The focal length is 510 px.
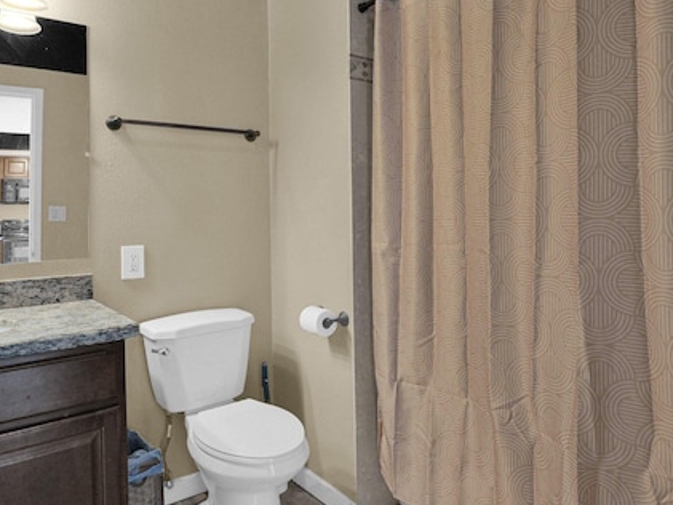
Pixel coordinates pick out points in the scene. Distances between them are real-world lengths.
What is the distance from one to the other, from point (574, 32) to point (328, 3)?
105cm

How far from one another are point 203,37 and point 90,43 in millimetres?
465

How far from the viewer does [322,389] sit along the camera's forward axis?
2155mm

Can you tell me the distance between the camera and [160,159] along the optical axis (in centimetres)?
207

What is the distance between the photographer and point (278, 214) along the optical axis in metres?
2.35

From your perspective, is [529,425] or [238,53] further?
[238,53]

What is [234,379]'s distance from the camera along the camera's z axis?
2073 millimetres

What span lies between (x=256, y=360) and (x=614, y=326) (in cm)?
157

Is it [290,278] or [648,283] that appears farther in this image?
[290,278]

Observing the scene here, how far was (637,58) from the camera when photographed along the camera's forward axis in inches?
46.1

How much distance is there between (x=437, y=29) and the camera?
5.42 ft

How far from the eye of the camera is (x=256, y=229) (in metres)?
2.36

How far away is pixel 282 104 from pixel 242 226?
22.8 inches

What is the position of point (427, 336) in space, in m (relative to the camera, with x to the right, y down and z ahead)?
(0.31, 0.28, 1.77)

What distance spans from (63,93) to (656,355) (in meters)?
2.04

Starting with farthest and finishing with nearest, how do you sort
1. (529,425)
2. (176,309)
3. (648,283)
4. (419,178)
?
(176,309) → (419,178) → (529,425) → (648,283)

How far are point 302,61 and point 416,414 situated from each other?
1482mm

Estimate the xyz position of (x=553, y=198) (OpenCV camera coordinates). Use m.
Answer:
(0.59, -0.15, 1.36)

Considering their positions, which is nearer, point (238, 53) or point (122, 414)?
point (122, 414)

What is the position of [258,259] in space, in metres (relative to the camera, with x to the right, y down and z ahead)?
(-0.36, 0.03, 2.37)

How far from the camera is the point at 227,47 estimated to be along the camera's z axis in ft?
7.29

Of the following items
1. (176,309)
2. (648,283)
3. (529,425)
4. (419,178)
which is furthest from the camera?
(176,309)

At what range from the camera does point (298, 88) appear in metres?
2.17
